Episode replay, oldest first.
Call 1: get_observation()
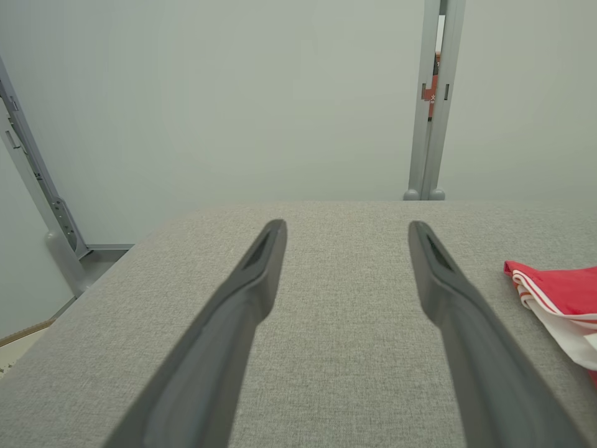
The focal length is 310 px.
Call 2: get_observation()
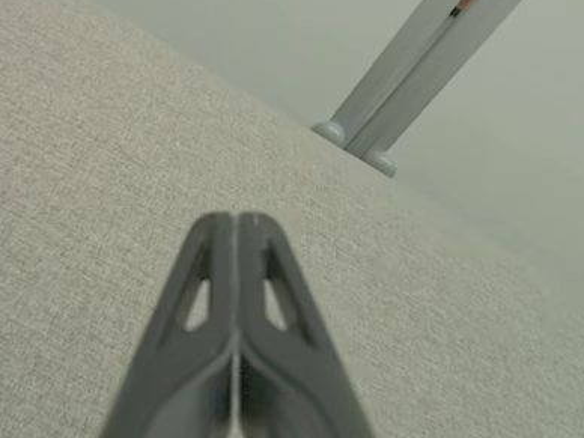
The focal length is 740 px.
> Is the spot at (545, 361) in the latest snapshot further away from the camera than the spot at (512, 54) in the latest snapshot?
Nope.
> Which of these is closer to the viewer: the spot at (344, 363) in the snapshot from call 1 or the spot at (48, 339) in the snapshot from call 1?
The spot at (344, 363) in the snapshot from call 1.
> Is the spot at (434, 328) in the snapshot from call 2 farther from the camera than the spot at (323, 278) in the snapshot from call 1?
Yep.
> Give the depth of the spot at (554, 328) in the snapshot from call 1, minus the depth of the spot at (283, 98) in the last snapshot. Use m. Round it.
-0.60 m.
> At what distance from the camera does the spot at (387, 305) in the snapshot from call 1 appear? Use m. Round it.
About 0.26 m.
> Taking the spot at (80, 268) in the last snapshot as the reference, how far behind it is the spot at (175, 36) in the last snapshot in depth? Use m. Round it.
About 0.51 m.
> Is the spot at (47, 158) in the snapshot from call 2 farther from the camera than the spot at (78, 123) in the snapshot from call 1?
Nope.
